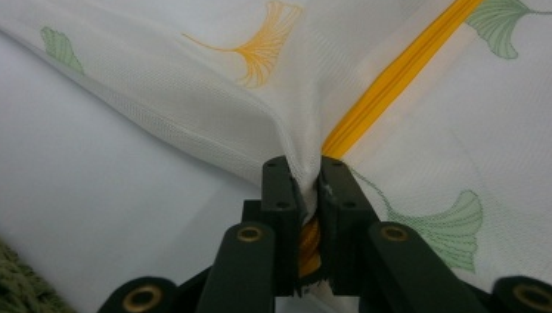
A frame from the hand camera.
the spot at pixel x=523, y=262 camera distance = 11.0 centimetres.
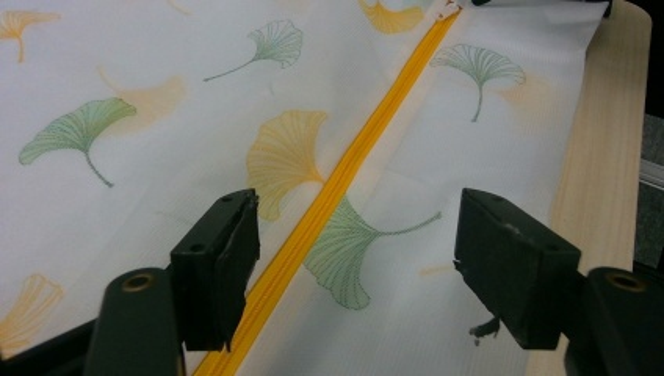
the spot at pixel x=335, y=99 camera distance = 18.7 centimetres.
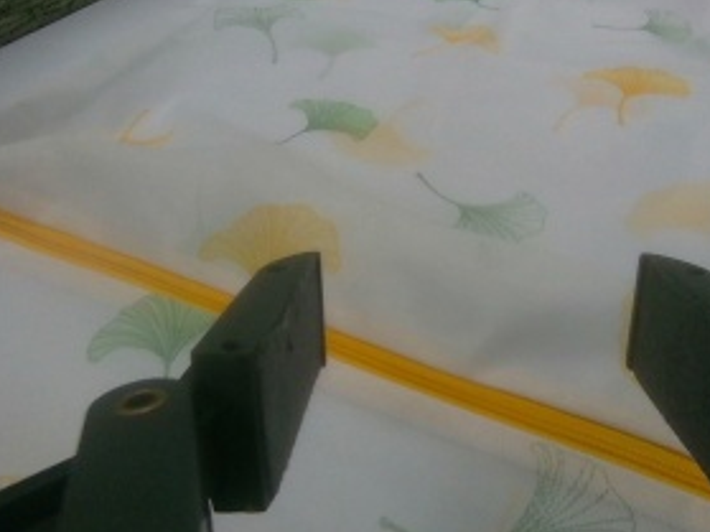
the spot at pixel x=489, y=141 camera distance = 25.8 centimetres.
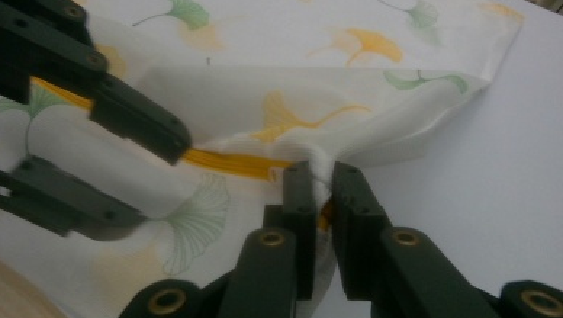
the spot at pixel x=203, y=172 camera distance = 17.1 centimetres.
